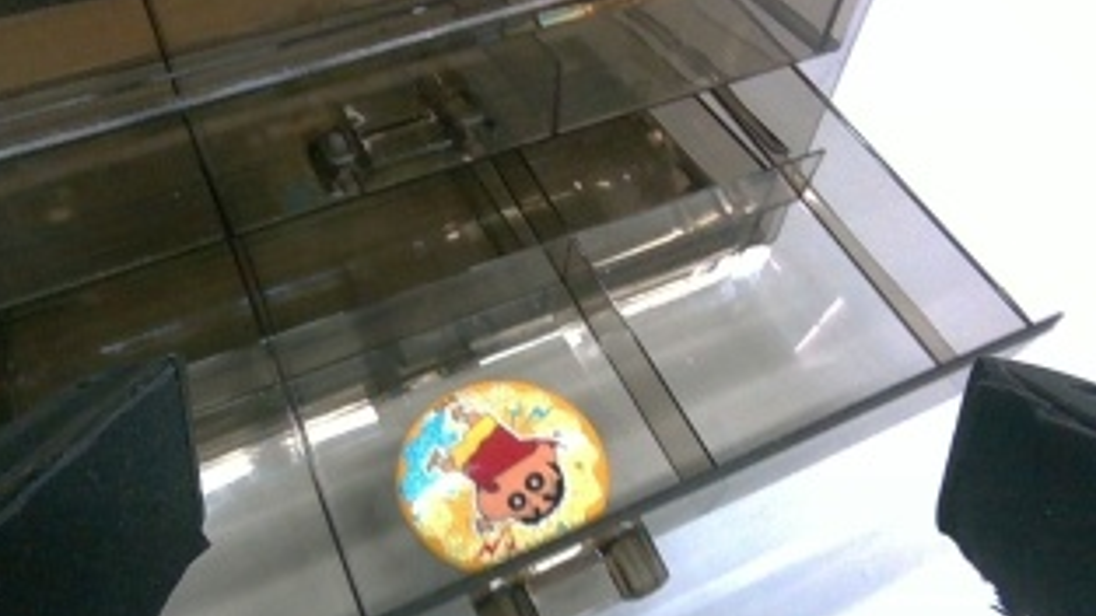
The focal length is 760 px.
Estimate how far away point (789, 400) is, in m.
0.21
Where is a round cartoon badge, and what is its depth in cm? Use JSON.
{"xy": [505, 470], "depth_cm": 15.5}
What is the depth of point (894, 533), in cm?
18.7
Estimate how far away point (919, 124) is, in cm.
27.5
